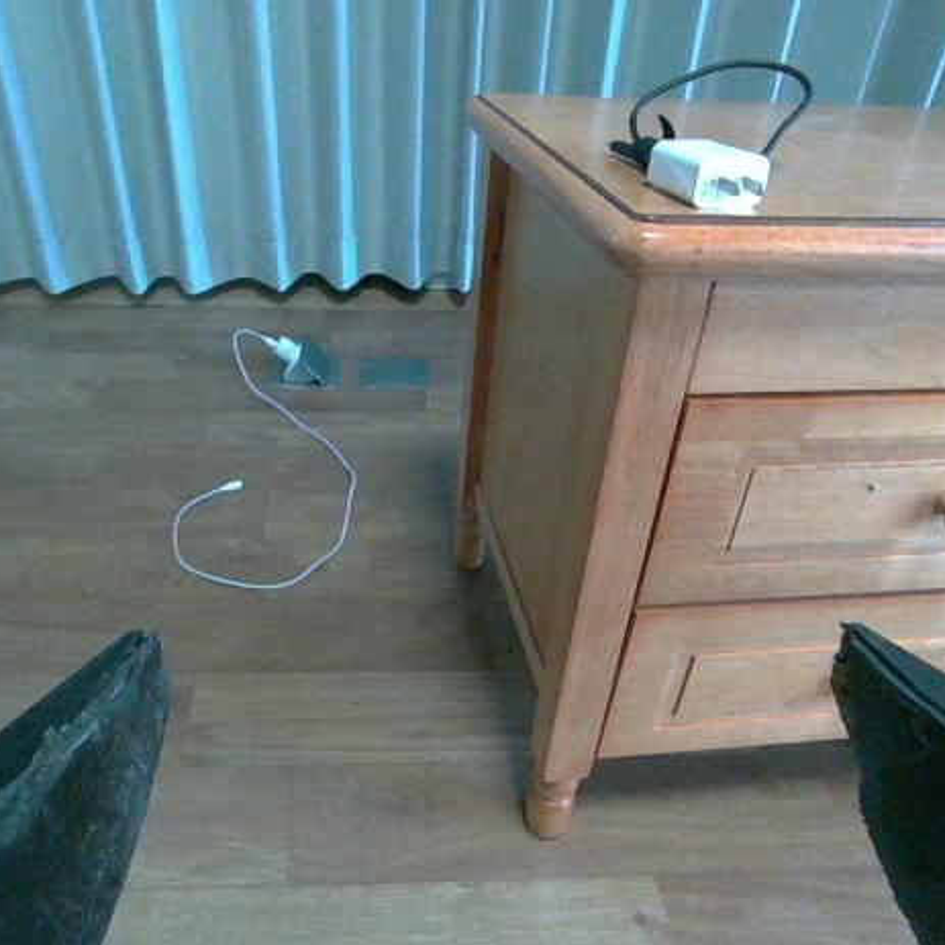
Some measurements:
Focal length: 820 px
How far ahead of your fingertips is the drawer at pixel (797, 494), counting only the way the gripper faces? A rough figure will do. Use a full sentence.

Only counting the approach direction, the drawer at pixel (797, 494) is forward of the fingertip plane by 0.34m.

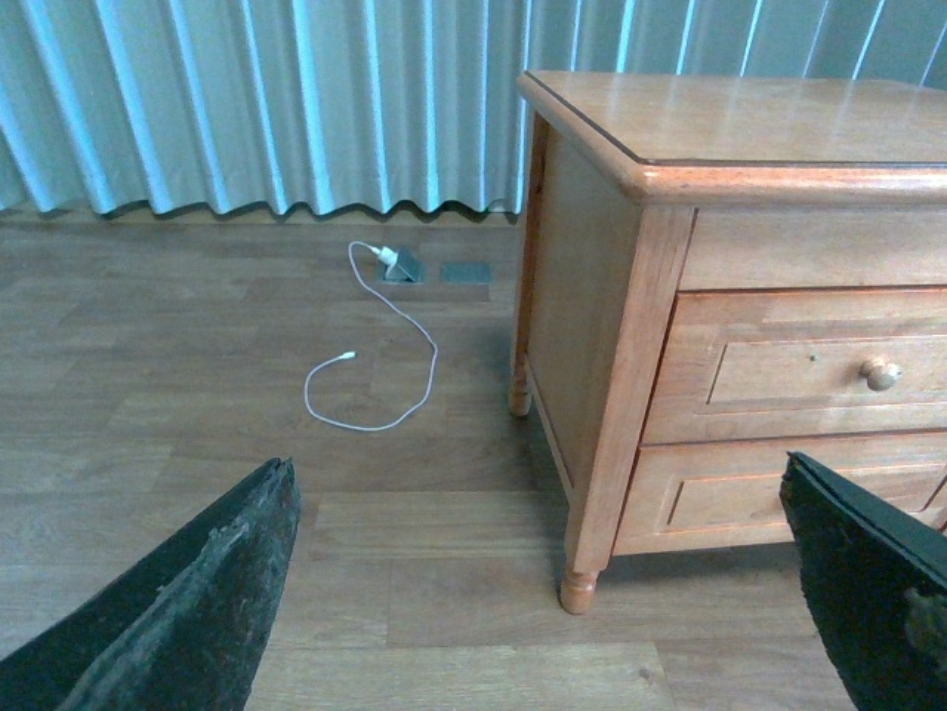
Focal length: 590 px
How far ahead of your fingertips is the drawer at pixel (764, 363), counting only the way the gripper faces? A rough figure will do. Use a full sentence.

Only counting the approach direction, the drawer at pixel (764, 363) is forward of the fingertip plane by 0.34m.

